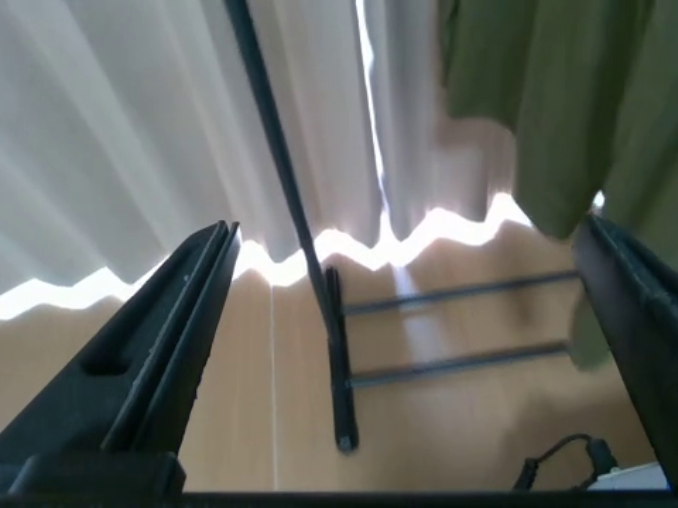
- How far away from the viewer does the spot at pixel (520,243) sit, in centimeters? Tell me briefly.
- Close to 102.7 cm.
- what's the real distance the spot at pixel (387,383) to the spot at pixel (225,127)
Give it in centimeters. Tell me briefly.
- Around 55.5 cm.
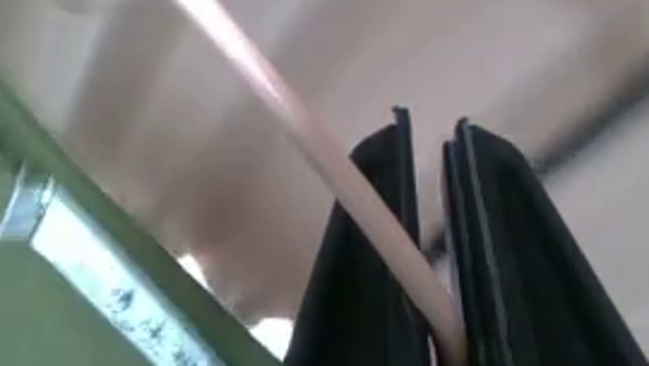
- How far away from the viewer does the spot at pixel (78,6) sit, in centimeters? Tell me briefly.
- Close to 94.7 cm.
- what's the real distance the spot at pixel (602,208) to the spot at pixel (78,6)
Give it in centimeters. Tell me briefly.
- Around 68.3 cm.
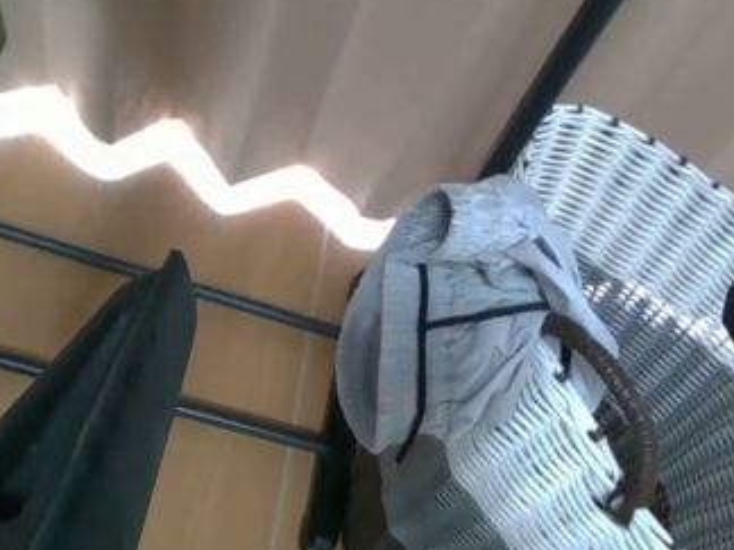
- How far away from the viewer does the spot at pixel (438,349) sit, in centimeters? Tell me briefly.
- Close to 45.5 cm.
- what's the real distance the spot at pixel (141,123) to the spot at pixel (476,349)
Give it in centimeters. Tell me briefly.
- Around 68.2 cm.
